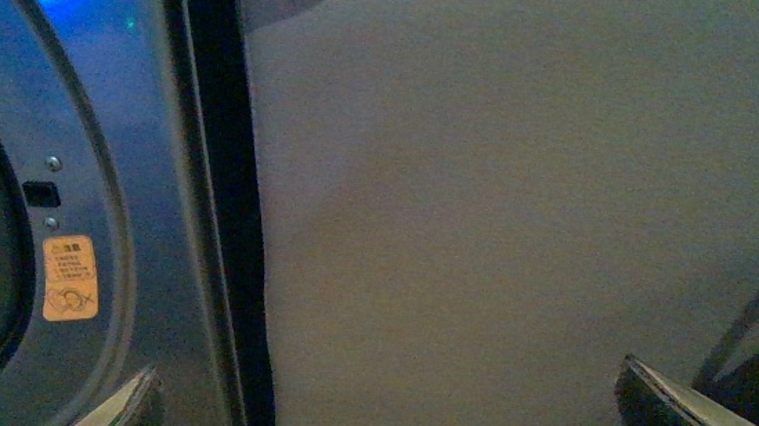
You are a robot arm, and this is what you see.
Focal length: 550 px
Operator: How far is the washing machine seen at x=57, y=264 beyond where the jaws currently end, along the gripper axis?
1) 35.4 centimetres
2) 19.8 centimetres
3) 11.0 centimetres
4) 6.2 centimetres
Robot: 2)
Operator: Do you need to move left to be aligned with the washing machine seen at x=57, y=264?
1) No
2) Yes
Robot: 2)
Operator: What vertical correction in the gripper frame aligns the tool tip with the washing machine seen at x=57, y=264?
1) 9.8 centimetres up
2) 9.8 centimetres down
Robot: 2)
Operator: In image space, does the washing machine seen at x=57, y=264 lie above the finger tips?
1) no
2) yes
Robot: 2)
